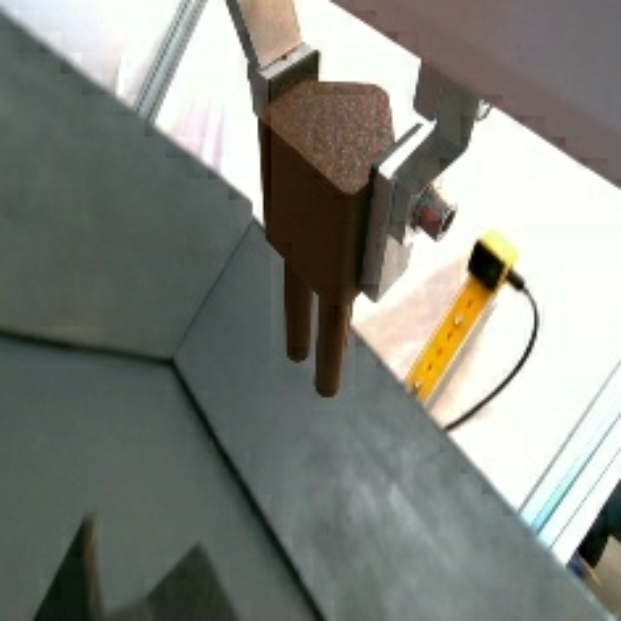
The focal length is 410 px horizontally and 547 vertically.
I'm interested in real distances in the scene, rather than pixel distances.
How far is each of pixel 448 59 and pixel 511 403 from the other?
51.3 cm

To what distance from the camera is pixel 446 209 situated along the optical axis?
0.346 ft

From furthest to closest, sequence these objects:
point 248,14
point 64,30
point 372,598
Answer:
point 64,30, point 372,598, point 248,14

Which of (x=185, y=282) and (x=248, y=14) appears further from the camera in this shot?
(x=185, y=282)

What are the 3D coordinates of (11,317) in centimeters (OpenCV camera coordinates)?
(-25.0, 0.4, 33.9)

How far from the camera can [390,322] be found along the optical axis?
1.967 feet

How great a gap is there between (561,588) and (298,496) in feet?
0.827

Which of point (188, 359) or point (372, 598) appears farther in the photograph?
point (188, 359)

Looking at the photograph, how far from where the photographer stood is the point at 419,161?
10.6 centimetres

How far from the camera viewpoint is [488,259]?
1.600 ft

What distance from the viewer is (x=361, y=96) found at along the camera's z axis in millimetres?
133

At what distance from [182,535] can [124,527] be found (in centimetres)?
4.8

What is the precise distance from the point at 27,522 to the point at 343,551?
25.5cm

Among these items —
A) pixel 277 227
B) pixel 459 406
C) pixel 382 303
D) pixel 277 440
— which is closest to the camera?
pixel 277 227

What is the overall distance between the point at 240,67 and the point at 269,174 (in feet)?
2.593

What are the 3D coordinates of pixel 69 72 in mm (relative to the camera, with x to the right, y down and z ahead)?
(-236, -175, 396)

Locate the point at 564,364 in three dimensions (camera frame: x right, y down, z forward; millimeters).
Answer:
(307, 49, 498)

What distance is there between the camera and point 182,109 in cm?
89.4

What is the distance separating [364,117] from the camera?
0.421 feet

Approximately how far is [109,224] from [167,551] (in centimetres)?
25.4

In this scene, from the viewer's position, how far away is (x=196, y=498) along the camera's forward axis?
36.6 centimetres

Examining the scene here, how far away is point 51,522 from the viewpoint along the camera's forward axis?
25.8cm
